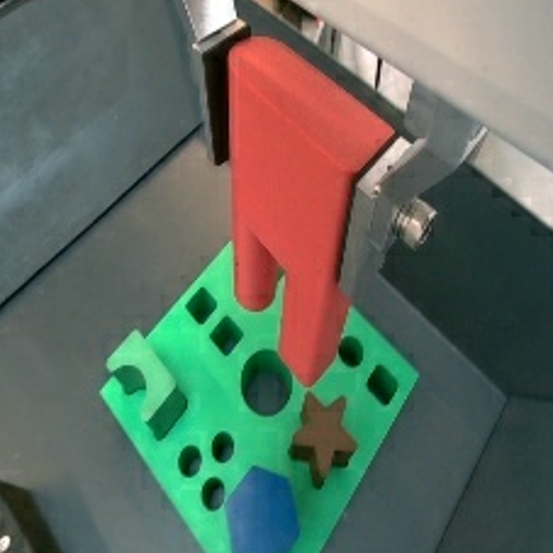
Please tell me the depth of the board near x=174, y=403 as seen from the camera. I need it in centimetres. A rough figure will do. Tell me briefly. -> Somewhere near 34 centimetres.
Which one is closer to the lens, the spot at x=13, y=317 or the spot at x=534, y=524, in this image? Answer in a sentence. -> That would be the spot at x=534, y=524.
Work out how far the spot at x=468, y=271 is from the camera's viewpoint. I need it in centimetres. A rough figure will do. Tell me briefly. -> Maybe 41 centimetres.
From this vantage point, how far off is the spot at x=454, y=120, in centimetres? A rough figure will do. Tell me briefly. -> Maybe 9 centimetres.
